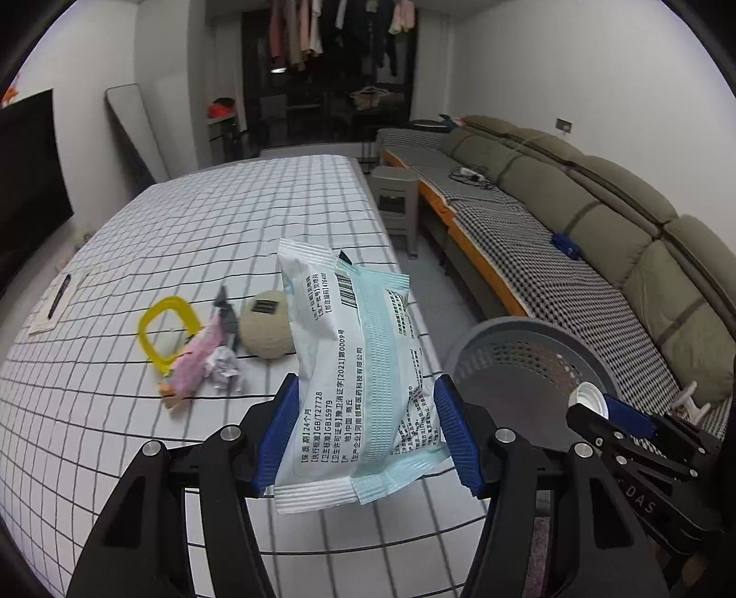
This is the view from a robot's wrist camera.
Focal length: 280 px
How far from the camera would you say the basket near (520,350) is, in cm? 38.1
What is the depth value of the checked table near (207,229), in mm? 478
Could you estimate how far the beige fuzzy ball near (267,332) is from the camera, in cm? 24.9
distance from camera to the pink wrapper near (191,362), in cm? 22.1
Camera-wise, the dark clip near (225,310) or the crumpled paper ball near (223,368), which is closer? crumpled paper ball
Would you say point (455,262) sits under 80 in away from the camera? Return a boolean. True
